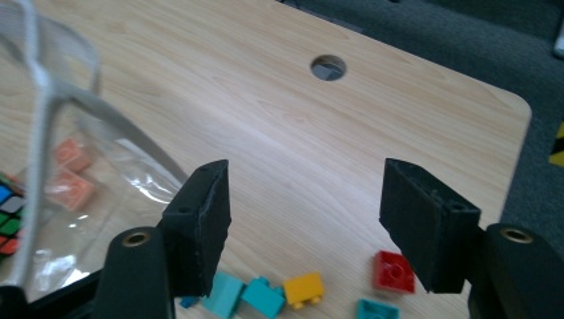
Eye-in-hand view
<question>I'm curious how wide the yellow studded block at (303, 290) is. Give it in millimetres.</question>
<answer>~19 millimetres</answer>
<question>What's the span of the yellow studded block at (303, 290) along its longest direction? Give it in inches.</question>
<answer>~1.2 inches</answer>
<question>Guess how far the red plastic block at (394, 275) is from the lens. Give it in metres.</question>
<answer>~0.255 metres</answer>
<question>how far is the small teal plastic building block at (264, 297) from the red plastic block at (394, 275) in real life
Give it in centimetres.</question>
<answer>~11.7 centimetres</answer>
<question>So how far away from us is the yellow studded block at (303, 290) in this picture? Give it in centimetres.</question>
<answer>~23.7 centimetres</answer>
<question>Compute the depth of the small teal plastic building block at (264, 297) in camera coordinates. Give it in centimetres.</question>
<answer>~23.5 centimetres</answer>
